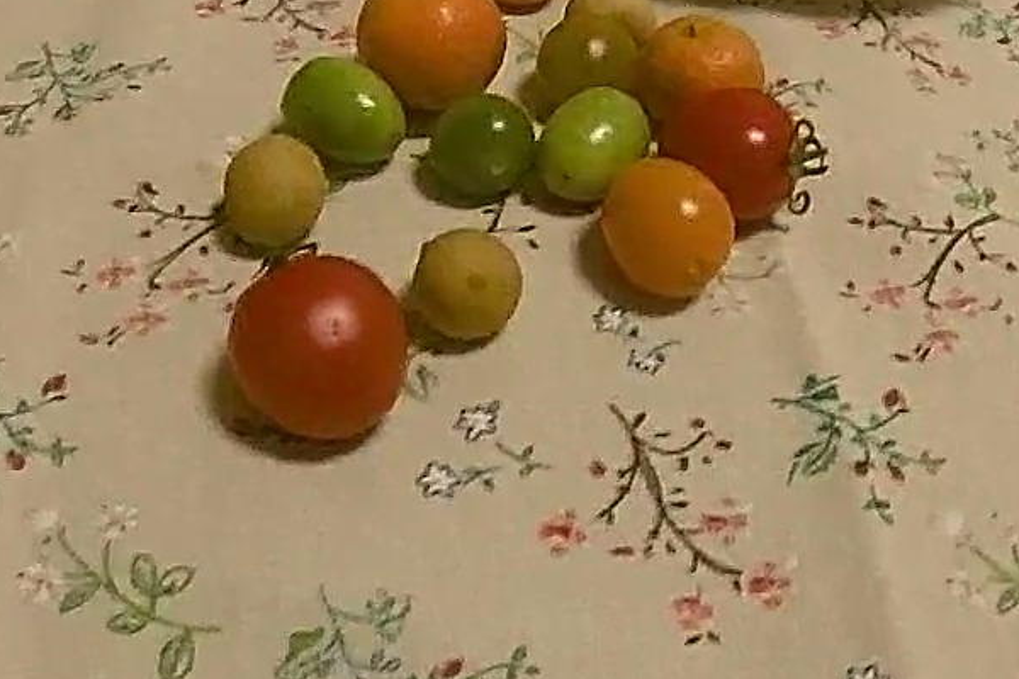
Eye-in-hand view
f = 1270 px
(1) Give me the width of the orange tomato at <664, 216>, please. Round it.
Solution: My estimate is 3 cm.
(2) the depth at the orange tomato at <664, 216>? Round it.
Solution: 29 cm, roughly.
(3) The red tomato at <315, 340> — how wide is it in reality? Round it.
Solution: Approximately 4 cm.
(4) Does a 1 cm opening suffice to grasp the small tan round fruit at <466, 277> across its width?
Solution: nope
(5) How far is it from the orange tomato at <664, 216> over to the small tan round fruit at <466, 277>? Round it.
Solution: Approximately 5 cm.
(6) How far away does the small tan round fruit at <466, 277> sit from the point where this was shot? Round it.
Solution: The camera is 28 cm from the small tan round fruit at <466, 277>.
